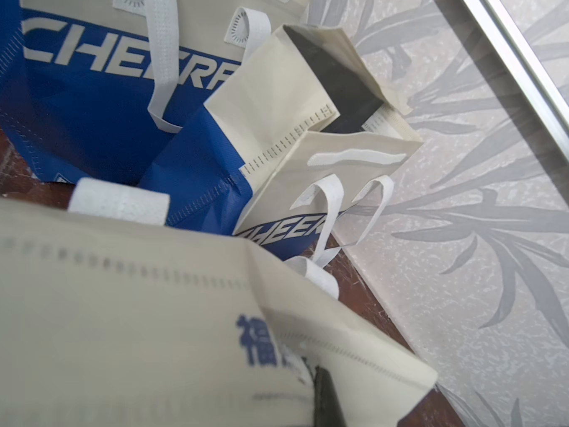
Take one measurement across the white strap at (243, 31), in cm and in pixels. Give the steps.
Actual size ≈ 3.7 cm
Edges: (232, 43), (263, 12)
Size in pixels = √((263 - 232)² + (43 - 12)²) = 44 px
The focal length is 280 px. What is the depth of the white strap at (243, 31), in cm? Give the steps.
Depth = focal length × actual size / size in pixels = 280 × 3.7 / 44 = 23.5 cm
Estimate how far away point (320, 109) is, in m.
0.18
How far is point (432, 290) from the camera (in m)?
0.57
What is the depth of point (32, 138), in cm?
26.4
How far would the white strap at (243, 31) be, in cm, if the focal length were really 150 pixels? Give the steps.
Depth = focal length × actual size / size in pixels = 150 × 3.7 / 44 = 12.6 cm
